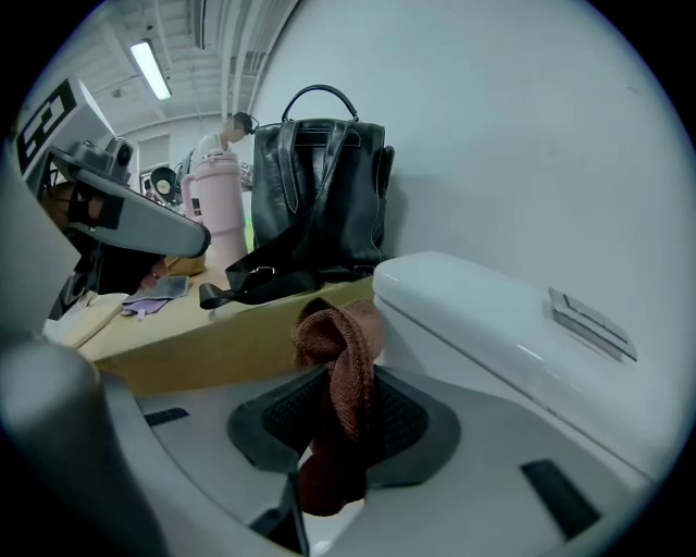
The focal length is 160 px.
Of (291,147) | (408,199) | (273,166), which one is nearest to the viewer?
(291,147)

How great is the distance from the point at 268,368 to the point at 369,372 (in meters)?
0.249

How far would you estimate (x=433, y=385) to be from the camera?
0.065 meters

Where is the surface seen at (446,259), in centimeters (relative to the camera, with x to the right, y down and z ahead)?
(12.0, -2.4, 18.0)

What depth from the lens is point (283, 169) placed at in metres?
0.207

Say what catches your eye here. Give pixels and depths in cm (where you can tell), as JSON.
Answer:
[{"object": "black bag", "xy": [321, 196]}, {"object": "flat button plate", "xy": [593, 321]}, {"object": "toilet", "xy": [489, 316], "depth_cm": 8.3}, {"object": "pink cup", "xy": [218, 207], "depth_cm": 25.8}, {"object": "brown cloth", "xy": [339, 359]}, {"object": "tan table", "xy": [218, 326], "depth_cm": 17.9}]

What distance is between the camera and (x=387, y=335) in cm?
15.4

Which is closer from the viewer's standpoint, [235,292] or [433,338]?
[433,338]

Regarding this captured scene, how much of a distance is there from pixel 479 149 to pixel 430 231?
6.85 inches

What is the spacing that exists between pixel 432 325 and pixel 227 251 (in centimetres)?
38.1

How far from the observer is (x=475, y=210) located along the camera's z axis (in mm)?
222

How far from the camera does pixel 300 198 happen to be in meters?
0.225

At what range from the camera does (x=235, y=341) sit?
0.199m

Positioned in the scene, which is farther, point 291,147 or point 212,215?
point 212,215

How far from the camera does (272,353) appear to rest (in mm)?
245

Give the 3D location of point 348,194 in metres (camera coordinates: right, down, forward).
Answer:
(0.003, -0.147, 0.265)

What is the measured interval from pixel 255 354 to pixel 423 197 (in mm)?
419

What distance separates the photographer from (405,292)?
0.402 feet
